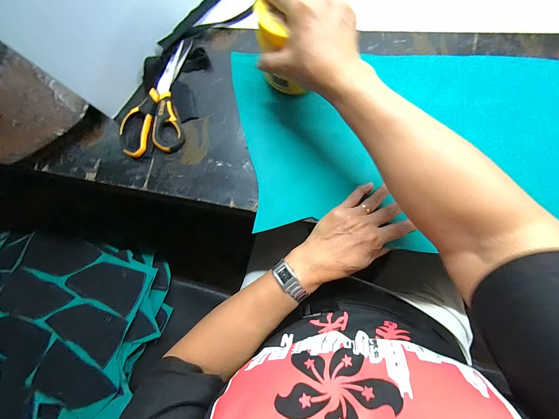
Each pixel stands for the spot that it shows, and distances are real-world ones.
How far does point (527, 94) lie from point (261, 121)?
0.401 m

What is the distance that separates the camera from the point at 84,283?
526 mm

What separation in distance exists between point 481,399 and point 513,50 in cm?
47.5

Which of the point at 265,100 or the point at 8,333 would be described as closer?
the point at 265,100

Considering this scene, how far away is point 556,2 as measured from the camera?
0.385 metres

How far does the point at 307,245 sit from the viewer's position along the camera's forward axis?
1.018 ft

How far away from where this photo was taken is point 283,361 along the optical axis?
21.3cm

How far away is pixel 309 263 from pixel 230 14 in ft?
1.337

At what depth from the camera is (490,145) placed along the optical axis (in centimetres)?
37.0

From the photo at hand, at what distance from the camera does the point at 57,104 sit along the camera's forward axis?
1.127 ft

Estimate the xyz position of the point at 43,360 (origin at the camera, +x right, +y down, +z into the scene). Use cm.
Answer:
(-50.6, 32.3, 50.6)

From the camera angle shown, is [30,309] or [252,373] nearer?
[252,373]

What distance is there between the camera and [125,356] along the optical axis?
0.495 m

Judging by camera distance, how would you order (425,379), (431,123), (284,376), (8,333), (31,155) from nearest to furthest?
1. (425,379)
2. (284,376)
3. (431,123)
4. (31,155)
5. (8,333)

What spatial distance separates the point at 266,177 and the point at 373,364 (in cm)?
24.6

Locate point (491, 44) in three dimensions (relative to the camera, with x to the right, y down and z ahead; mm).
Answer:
(322, -251, 358)

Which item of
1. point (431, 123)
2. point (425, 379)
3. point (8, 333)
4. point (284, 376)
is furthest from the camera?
point (8, 333)

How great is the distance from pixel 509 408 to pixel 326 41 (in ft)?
1.042

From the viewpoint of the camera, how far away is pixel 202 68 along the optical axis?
373mm

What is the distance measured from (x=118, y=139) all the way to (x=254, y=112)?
0.210 m

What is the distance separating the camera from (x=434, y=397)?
0.159 metres

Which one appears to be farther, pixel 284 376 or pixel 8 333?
pixel 8 333

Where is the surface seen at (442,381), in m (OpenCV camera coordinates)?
(0.116, 0.122, 0.168)
